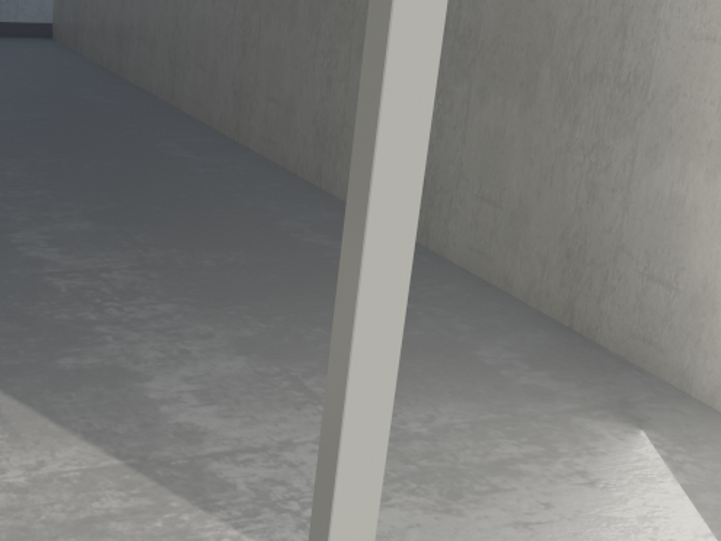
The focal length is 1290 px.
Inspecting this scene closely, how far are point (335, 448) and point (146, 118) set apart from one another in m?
6.70

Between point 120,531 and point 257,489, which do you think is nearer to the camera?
point 120,531

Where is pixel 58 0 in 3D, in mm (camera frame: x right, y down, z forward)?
(-2339, -2087, 10030)

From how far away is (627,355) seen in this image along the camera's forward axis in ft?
14.9

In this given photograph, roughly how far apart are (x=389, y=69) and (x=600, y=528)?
251 centimetres

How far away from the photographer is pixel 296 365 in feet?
13.6

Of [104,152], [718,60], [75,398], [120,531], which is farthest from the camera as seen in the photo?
[104,152]

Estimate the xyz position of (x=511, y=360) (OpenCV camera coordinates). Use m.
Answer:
(0.51, 0.31, 4.41)

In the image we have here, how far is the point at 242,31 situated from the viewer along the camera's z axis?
7.13m

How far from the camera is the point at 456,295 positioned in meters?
5.04

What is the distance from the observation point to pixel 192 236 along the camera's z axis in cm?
541

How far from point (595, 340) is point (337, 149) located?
2.02 metres

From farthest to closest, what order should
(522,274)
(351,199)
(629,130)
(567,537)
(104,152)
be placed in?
(104,152), (522,274), (629,130), (567,537), (351,199)

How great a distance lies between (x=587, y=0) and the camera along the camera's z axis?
4657 millimetres

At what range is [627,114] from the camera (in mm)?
4504

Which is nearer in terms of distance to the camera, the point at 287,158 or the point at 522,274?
the point at 522,274

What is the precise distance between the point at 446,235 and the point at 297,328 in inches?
47.8

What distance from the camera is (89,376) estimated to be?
12.7 ft

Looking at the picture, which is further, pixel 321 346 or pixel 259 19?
pixel 259 19

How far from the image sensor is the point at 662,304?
439cm

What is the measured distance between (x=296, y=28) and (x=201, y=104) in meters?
1.29

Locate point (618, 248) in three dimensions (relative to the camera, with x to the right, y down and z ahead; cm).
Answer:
(88, -7, 457)

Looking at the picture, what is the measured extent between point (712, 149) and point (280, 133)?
3.05 m
